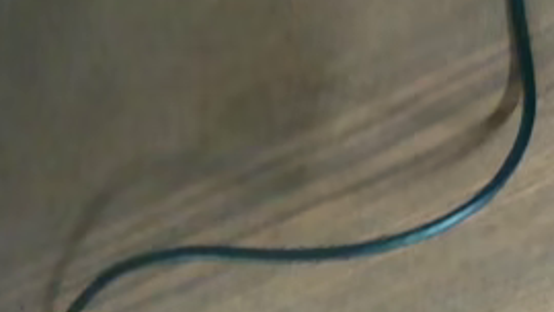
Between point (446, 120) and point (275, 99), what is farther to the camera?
point (275, 99)

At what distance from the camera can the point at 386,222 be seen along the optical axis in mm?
248

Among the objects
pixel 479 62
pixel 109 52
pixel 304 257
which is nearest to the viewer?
pixel 479 62

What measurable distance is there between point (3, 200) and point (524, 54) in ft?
0.76

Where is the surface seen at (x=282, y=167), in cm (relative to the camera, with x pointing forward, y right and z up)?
(26.3, 0.3, -0.4)

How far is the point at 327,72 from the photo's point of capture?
0.832 feet

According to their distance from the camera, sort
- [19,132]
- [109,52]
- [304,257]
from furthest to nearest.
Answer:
[19,132]
[109,52]
[304,257]

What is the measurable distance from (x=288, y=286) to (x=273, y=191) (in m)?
0.04

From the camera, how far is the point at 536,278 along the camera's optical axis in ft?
0.74

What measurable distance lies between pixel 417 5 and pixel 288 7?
0.167 feet

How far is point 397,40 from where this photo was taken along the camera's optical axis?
24.2 cm

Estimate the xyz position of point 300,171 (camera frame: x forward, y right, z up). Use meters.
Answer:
(0.261, 0.010, -0.006)

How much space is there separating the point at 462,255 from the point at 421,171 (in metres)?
0.03

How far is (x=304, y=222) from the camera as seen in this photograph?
0.26 metres

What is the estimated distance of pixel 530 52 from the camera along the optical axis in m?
0.22

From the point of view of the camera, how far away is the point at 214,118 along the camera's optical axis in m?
0.27

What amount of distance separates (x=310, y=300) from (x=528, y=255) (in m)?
0.09

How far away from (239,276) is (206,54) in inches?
3.50

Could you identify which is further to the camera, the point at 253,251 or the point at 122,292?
the point at 122,292

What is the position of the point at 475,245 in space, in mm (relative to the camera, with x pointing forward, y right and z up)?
(235, 72, -33)

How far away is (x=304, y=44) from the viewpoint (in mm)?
257

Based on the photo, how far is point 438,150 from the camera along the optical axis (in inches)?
9.37
